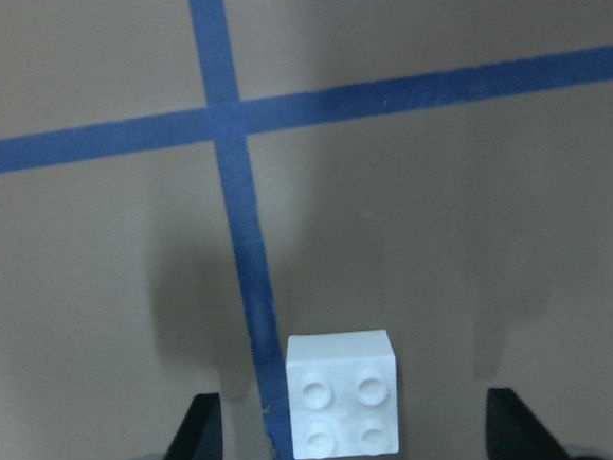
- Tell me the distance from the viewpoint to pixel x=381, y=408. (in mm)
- 149 mm
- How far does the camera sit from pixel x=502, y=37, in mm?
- 146 mm
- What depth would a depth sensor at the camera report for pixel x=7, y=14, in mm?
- 148 mm
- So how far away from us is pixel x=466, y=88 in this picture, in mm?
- 149 mm
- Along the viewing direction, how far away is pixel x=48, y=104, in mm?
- 153 mm
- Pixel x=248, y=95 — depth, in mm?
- 151 mm
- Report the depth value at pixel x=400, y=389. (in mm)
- 172 mm
